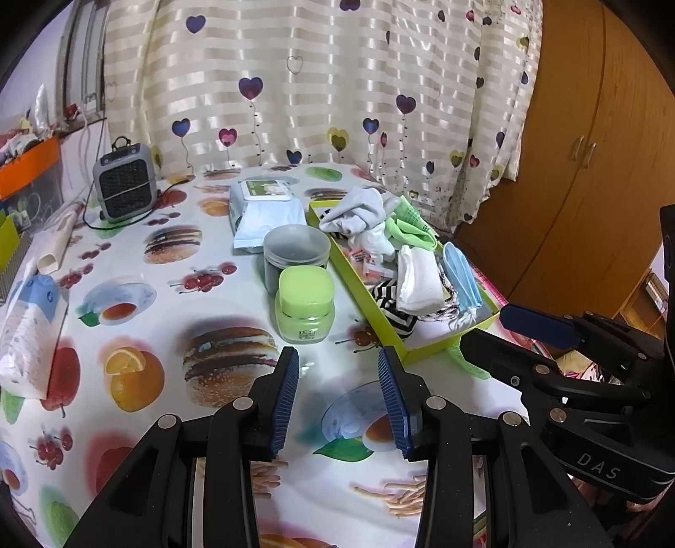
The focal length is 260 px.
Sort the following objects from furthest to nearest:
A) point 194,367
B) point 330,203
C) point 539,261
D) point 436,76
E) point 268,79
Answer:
1. point 539,261
2. point 436,76
3. point 268,79
4. point 330,203
5. point 194,367

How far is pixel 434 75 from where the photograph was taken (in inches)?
22.19

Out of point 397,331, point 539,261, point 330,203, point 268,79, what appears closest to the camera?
point 397,331

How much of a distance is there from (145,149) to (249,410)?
1.538ft

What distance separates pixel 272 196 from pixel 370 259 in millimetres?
149

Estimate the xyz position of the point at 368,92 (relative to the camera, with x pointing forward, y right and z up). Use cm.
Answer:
(54.2, 8.4, 51.3)

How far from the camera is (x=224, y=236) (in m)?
0.353

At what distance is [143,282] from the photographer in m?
0.263

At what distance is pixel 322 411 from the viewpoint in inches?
7.83

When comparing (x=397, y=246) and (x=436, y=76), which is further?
(x=436, y=76)

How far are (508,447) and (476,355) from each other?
0.068 meters

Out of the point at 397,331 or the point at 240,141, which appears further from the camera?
the point at 240,141

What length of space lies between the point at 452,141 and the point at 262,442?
0.994 meters

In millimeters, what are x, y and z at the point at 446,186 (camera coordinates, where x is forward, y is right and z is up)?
(902, 430, 394)

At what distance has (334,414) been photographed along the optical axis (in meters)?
0.198

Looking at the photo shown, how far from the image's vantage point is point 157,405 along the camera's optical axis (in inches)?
6.65

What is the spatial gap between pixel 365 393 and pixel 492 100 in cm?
99.5

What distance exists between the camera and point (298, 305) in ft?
0.672

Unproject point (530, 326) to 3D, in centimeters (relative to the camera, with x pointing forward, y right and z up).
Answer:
(13.0, 12.3, -2.5)

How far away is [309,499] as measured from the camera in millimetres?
142

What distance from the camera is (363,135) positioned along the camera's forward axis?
2.070 feet

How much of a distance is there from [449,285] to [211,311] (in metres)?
0.266

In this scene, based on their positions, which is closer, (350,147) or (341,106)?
(341,106)
